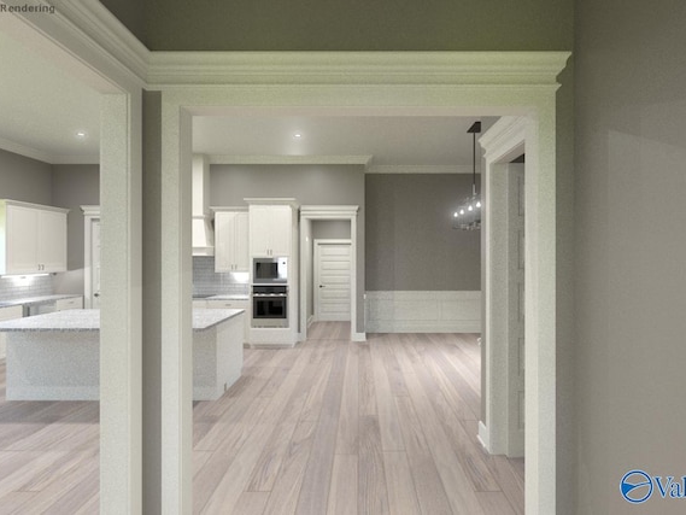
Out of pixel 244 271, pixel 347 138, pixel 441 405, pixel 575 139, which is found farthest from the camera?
pixel 244 271

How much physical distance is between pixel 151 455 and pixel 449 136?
17.9 feet

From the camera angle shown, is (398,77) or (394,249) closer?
(398,77)

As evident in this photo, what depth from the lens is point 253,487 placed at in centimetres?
278

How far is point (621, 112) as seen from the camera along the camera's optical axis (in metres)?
1.51

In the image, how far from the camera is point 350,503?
257 cm

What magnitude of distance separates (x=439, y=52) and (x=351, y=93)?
414 millimetres

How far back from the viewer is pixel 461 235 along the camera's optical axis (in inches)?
321

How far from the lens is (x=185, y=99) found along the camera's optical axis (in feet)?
6.42

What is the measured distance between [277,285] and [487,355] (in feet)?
14.5

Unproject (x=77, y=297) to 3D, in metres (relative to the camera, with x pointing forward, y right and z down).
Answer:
(7.44, -4.43, 0.67)

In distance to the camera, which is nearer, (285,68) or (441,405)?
(285,68)

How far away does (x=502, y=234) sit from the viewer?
315cm

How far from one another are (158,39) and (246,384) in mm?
3988

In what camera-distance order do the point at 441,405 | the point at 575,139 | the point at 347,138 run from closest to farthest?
the point at 575,139 < the point at 441,405 < the point at 347,138

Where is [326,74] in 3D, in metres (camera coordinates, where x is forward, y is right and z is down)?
(1.90, -0.07, -0.80)

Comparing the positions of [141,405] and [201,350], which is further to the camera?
[201,350]

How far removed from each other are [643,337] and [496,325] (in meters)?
1.76

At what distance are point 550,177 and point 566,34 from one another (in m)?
0.63

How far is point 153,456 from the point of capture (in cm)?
196

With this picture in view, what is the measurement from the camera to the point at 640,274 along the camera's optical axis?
1.40m

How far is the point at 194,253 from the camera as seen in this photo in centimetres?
739

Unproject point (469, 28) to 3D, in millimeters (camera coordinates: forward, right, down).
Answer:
(1881, 557, -1005)
